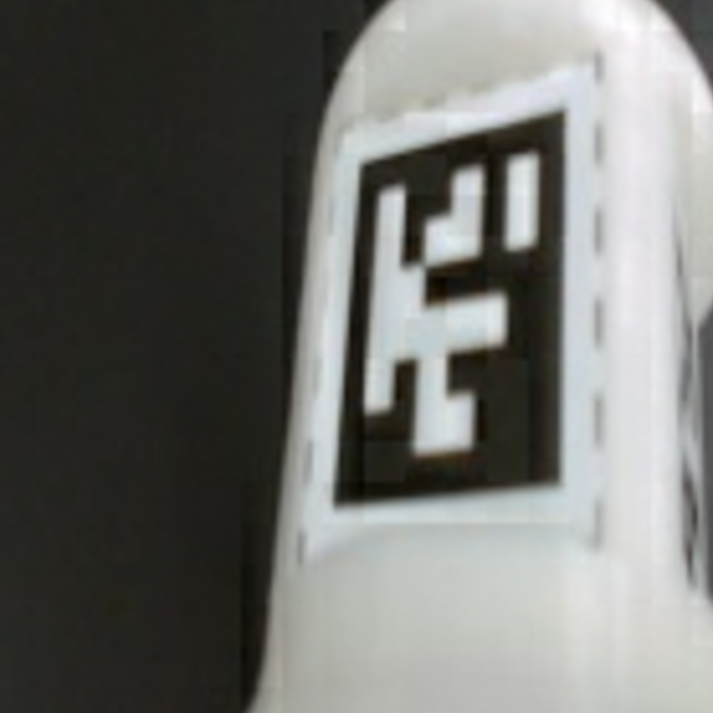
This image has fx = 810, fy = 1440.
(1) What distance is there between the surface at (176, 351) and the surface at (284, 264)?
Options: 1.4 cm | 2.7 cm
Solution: 2.7 cm
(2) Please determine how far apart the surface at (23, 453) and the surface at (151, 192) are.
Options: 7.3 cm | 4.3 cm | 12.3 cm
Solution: 4.3 cm
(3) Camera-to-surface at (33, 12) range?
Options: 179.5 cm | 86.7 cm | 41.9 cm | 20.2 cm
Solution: 20.2 cm
